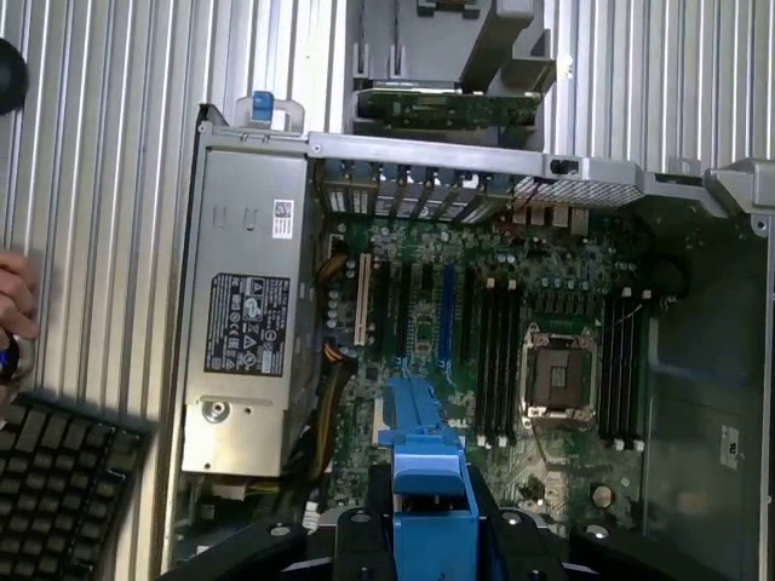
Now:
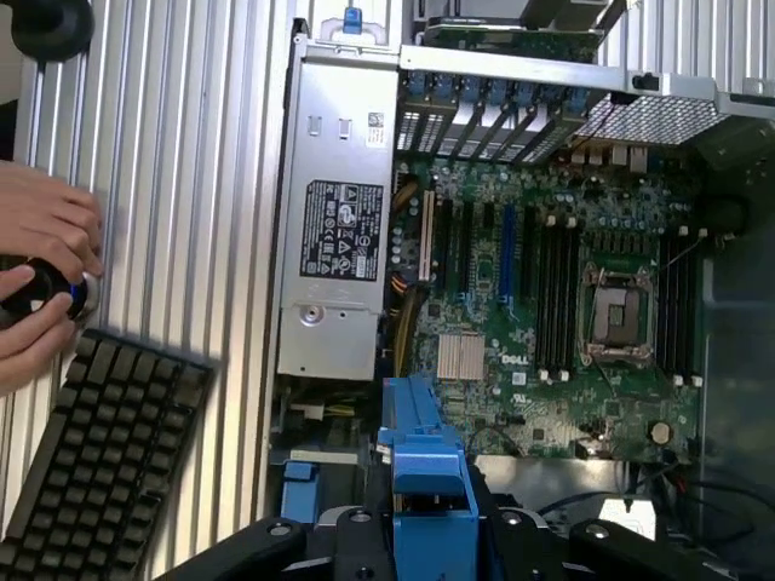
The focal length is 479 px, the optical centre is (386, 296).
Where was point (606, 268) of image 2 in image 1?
[548, 329]
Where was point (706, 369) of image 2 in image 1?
[649, 432]
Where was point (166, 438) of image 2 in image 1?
[96, 508]
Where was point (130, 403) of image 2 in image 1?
[59, 472]
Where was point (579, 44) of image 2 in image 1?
[517, 106]
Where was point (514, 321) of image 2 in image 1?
[452, 384]
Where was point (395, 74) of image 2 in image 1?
[303, 162]
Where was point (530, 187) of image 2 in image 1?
[472, 246]
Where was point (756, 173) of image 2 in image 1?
[694, 240]
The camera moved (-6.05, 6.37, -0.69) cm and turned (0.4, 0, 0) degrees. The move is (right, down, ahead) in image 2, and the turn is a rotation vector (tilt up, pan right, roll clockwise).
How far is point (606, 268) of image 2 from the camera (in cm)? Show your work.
Match in image 1: (548, 329)
Lens distortion: small
Without the rotation = (548, 329) rotated by (-0.4, 0, 0) degrees = (548, 332)
Disparity in y = 332 − 268 = 64 px
Pixels from centre = 332 − 296 = 36 px
Depth = (focal length × move down − pixels from centre × move ahead) ÷ disparity = (479 × 6.37 − 36 × (-0.69)) ÷ 64 = (3051.23 − (-24.84)) ÷ 64 = 3076.07 ÷ 64 = 48.1 cm
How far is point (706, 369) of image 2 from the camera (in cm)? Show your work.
Match in image 1: (649, 432)
Lens distortion: small
Without the rotation = (649, 432) rotated by (-0.4, 0, 0) degrees = (650, 436)
Disparity in y = 436 − 369 = 67 px
Pixels from centre = 436 − 296 = 140 px
Depth = (focal length × move down − pixels from centre × move ahead) ÷ disparity = (479 × 6.37 − 140 × (-0.69)) ÷ 67 = (3051.23 − (-96.6)) ÷ 67 = 3147.83 ÷ 67 = 47.0 cm
